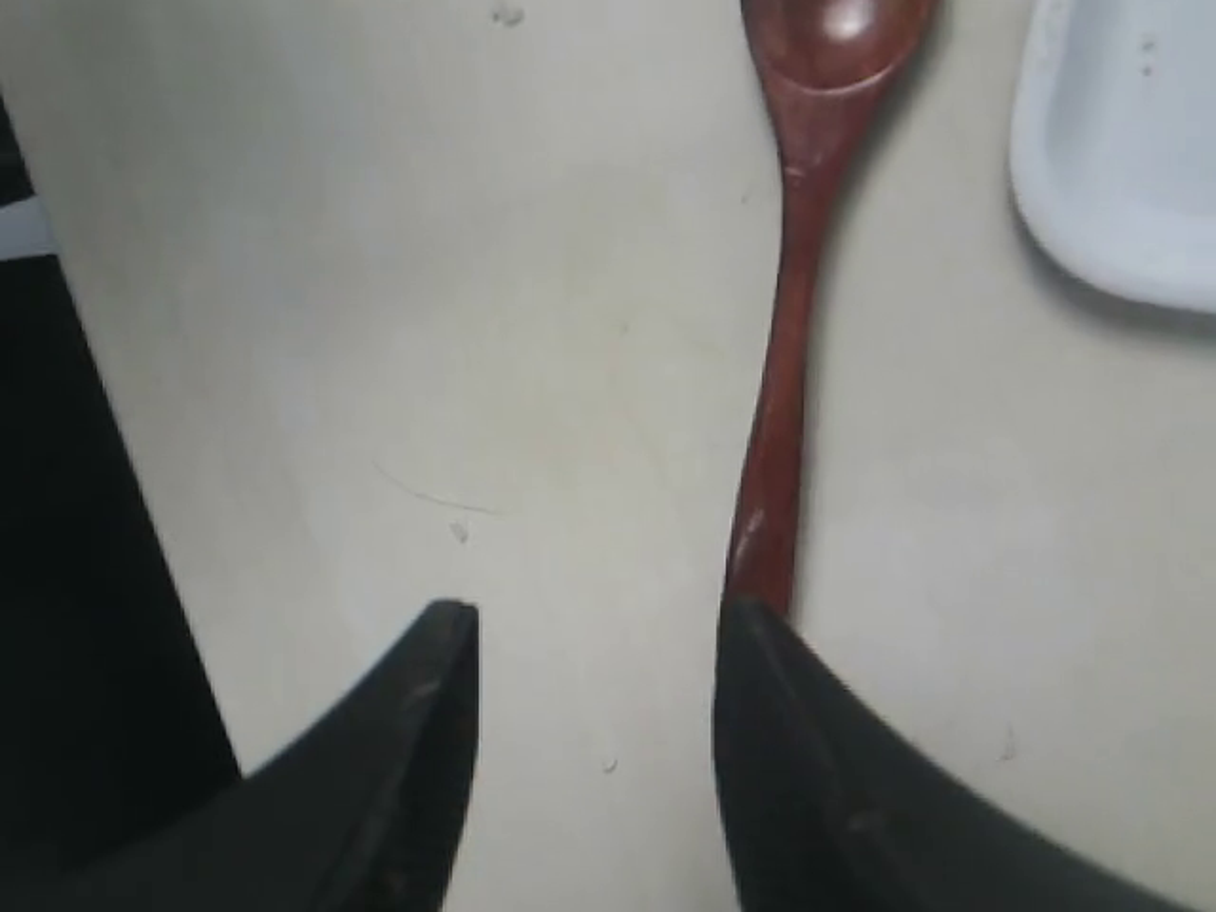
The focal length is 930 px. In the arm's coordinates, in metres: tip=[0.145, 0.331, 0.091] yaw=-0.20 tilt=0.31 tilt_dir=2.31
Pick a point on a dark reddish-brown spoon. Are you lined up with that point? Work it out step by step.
Dark reddish-brown spoon: pixel (829, 56)
Going straight down, the gripper lands at: (705, 486)
Gap right in the picture ≈ 0.022 m
Gap up in the picture ≈ 0.091 m
Picture right, in the arm's axes = (cos(yaw), sin(yaw)) = (cos(-0.20), sin(-0.20)) = (0.980, -0.199)
Picture up, in the arm's axes = (-sin(yaw), cos(yaw)) = (0.199, 0.980)
Move = gap right · picture right + gap up · picture up = 0.022 · (0.980, -0.199) + 0.091 · (0.199, 0.980) = (0.040, 0.085) m
Target = tip + move = (0.145, 0.331) + (0.040, 0.085) = (0.185, 0.416) m
Distance to move = √(0.040² + 0.085²) = 0.094 m
Lined up (within 0.02 m)? 0.094 ≥ 0.02, so no
